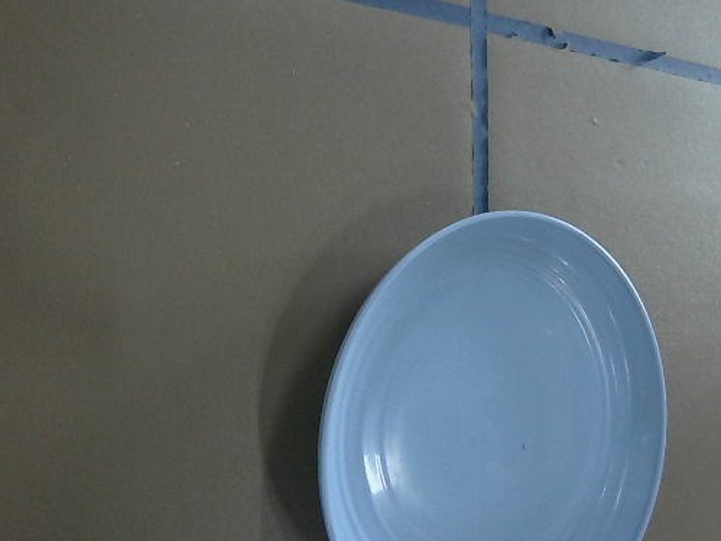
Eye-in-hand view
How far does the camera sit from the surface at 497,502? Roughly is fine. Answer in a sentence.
Its depth is about 0.31 m.

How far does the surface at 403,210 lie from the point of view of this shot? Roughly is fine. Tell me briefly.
About 0.30 m.

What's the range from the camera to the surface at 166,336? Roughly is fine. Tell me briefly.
Approximately 0.25 m.

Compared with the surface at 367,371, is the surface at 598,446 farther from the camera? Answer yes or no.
yes

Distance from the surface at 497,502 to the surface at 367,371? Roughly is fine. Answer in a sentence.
It comes to 0.10 m.

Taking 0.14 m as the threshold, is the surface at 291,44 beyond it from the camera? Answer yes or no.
yes

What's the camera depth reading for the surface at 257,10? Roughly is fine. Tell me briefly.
Roughly 0.27 m.

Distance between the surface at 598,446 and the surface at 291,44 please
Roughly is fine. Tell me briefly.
About 0.25 m apart.

